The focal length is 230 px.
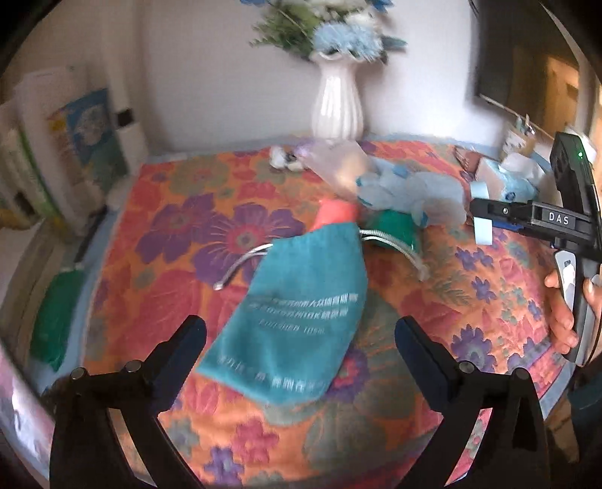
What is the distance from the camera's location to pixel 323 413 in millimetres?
117

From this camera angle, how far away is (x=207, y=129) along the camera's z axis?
1.260 feet

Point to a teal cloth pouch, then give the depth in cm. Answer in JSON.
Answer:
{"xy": [301, 301], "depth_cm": 15.7}

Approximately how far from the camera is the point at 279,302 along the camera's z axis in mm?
159

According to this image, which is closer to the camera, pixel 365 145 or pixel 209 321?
pixel 209 321

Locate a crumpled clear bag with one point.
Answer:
(338, 165)

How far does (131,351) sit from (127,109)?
1.248ft

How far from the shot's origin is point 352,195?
239 millimetres

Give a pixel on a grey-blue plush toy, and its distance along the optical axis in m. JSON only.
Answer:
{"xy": [410, 195], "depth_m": 0.192}

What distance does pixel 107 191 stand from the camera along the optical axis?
0.310 metres

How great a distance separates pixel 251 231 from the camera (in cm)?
23.0

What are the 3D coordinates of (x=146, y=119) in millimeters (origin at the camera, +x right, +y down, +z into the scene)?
(-300, -259, 327)

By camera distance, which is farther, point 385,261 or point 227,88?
point 227,88

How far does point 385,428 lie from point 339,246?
134 millimetres

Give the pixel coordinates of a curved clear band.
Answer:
(234, 266)

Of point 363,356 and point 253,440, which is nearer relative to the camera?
point 253,440

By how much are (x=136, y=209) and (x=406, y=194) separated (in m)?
0.327

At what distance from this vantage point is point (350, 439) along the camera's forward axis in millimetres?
104

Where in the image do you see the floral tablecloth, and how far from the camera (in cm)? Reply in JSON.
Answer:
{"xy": [169, 282], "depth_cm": 18.7}

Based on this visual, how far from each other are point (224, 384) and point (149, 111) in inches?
18.53

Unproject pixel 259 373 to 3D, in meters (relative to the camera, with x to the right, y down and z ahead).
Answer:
(-0.023, 0.072, 0.120)

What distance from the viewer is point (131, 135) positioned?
0.286m
